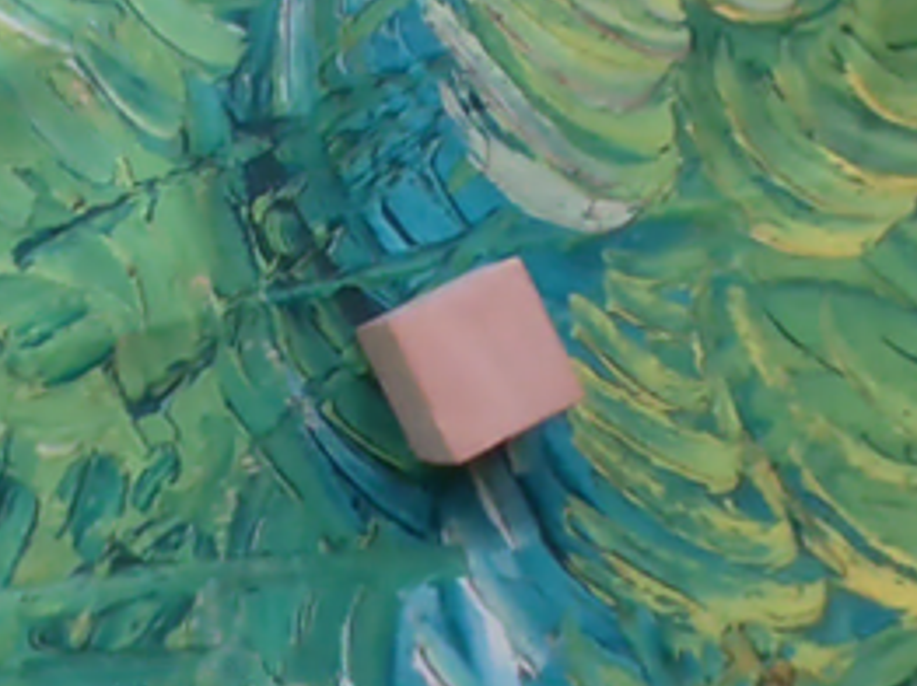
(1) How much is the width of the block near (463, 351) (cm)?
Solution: The true width of the block near (463, 351) is 3.4cm.
